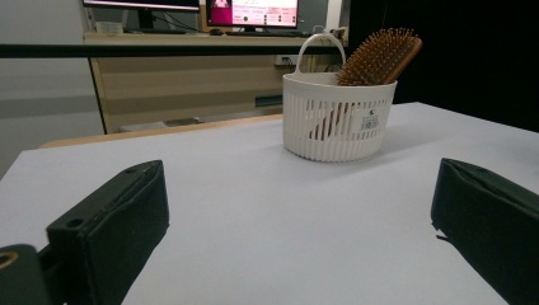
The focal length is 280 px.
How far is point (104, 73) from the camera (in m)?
1.232
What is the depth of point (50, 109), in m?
1.162
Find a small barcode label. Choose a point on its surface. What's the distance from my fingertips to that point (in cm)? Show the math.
Where the fingertips would meet: pixel (293, 170), depth ≈ 11.4 cm
Small barcode label: pixel (369, 120), depth ≈ 34.5 cm
Ahead = object depth − fingertip depth = 34.5 − 11.4 = 23.1 cm
Right of the fingertips ≈ 11.5 cm
Down from the fingertips ≈ -4.8 cm
Total distance = √(ahead² + right² + down²) = √(23.1² + 11.5² + (-4.8)²) = 26.2 cm
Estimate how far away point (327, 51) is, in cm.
143.8
